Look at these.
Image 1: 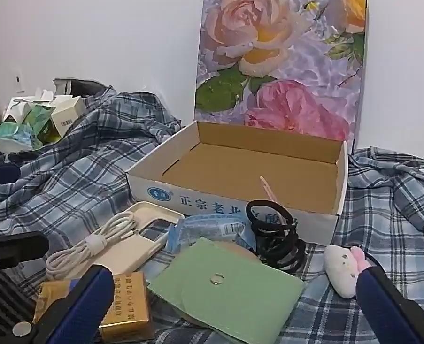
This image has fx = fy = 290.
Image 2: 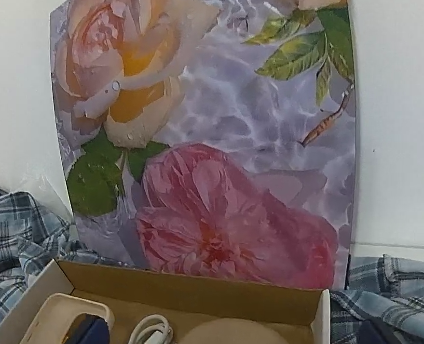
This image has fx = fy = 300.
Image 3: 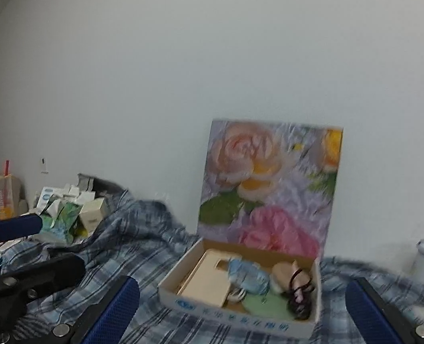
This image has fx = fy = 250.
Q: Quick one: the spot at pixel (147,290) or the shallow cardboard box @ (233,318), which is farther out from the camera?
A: The spot at pixel (147,290) is further.
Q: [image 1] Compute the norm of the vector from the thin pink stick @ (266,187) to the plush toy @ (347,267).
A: Best guess: 17.3 cm.
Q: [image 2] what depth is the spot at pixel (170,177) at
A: I'd estimate 23.4 cm.
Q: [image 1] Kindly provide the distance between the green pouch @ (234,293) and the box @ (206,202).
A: About 11.9 cm.
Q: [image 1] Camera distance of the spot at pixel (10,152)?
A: 44.4 cm or so.
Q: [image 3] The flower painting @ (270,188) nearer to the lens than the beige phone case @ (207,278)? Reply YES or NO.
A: NO
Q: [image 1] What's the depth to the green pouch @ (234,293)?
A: Around 18.5 cm.
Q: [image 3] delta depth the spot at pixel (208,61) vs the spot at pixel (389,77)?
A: Close to 17.6 cm.
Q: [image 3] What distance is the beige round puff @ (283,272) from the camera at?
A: Somewhere near 37.2 cm.
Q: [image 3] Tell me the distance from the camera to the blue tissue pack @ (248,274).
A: Estimated at 36.1 cm.
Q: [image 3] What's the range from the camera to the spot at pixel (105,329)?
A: Maybe 6.8 cm.
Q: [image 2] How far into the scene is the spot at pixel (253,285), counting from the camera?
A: Approximately 17.3 cm.
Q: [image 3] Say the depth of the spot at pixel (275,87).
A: It's about 52.0 cm away.
